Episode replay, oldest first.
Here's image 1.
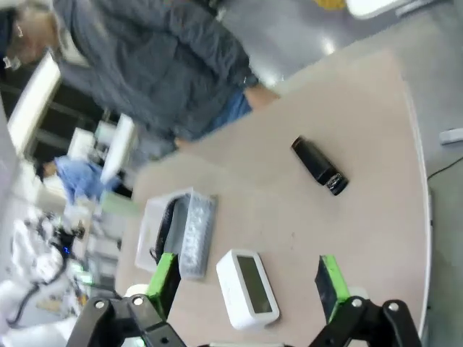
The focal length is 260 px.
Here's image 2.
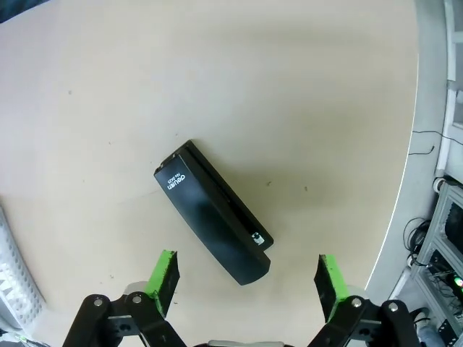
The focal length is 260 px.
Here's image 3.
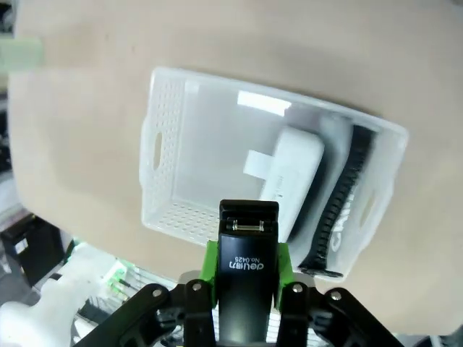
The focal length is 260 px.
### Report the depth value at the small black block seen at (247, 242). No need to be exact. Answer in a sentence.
The small black block seen at (247, 242) has a depth from the camera of 12 centimetres.

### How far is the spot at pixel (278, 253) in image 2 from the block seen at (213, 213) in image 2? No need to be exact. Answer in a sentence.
The Euclidean distance from the spot at pixel (278, 253) in image 2 to the block seen at (213, 213) in image 2 measures 9 centimetres.

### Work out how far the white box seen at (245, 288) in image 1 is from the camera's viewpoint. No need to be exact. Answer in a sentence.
The z-distance from the camera to the white box seen at (245, 288) in image 1 is 38 centimetres.

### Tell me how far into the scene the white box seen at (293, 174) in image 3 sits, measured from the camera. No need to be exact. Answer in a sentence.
The camera sees the white box seen at (293, 174) in image 3 at a depth of 28 centimetres.

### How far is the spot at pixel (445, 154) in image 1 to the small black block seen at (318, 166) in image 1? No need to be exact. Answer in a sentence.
Measured point to point, the spot at pixel (445, 154) in image 1 and the small black block seen at (318, 166) in image 1 are 87 centimetres apart.

